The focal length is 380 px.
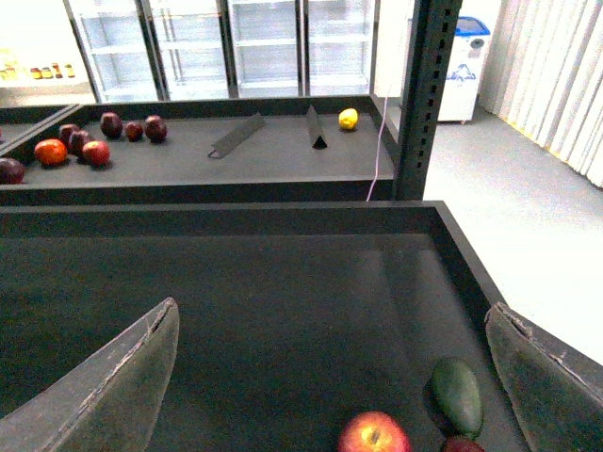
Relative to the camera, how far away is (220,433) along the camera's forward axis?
1.526ft

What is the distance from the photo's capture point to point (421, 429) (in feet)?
1.498

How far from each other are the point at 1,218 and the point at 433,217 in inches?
37.44

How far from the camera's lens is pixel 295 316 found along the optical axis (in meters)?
0.627

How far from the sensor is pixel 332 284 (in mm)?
692

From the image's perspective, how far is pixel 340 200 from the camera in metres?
0.897

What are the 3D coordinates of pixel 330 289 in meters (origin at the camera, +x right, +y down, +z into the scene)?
(0.051, 0.107, 0.681)

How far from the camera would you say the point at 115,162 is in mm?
1189

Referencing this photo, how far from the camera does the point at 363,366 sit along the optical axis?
542 millimetres

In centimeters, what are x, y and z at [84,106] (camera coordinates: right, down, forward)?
(-87.3, -49.7, 149.2)

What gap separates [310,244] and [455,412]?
0.430m

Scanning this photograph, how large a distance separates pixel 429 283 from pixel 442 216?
5.91 inches

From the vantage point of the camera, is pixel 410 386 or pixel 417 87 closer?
pixel 410 386

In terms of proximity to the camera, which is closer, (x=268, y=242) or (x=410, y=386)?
(x=410, y=386)

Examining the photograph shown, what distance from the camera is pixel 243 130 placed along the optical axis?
1.329 meters

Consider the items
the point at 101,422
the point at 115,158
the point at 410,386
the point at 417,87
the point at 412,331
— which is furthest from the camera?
the point at 115,158

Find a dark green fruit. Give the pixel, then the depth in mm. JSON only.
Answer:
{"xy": [457, 395], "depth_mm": 458}

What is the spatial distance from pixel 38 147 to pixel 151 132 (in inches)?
13.58
